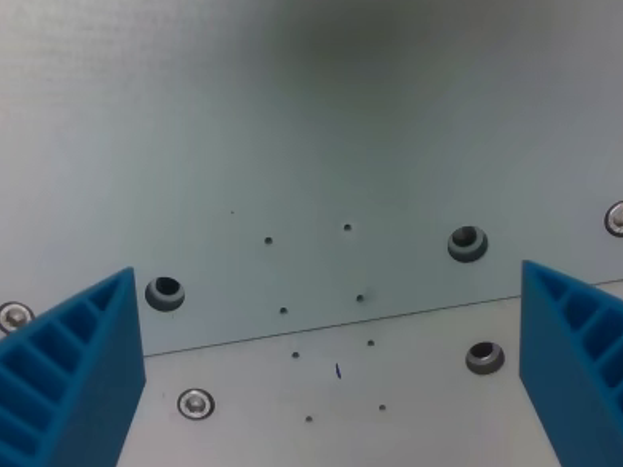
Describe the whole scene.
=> Two blue, ribbed gripper fingers reach in from the left and right edges over a pale grey surface. A seam runs across the surface, which has small dark holes, larger dark-rimmed round fittings and a few metal bolts. A tiny dark blue sliver or mark sits below the seam, and nothing is held between the fingers.
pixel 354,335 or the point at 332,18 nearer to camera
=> the point at 332,18
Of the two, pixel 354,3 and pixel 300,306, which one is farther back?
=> pixel 300,306
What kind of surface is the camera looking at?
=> A smooth, pale grey panelled surface with holes
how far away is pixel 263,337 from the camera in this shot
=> 46.7 cm
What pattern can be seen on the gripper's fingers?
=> Parallel slanted ridges
